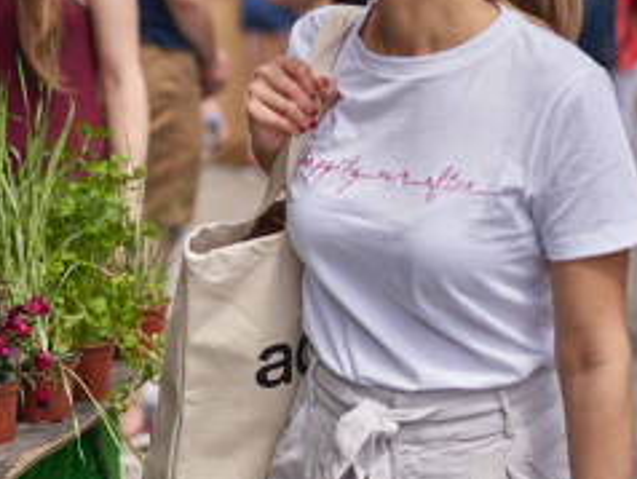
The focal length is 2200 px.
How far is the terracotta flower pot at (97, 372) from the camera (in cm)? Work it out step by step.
Edge pixels: (104, 343), (97, 401)
True size ≈ 8.9 cm
Size in pixels = √((104 − 97)² + (401 − 343)²) = 58 px
Depth = focal length × true size / size in pixels = 2200 × 8.9 / 58 = 337.6 cm
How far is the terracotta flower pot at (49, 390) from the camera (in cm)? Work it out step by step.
Edge pixels: (46, 356), (46, 424)
True size ≈ 10.0 cm
Size in pixels = 424 − 356 = 68 px
Depth = focal length × true size / size in pixels = 2200 × 10.0 / 68 = 323.5 cm
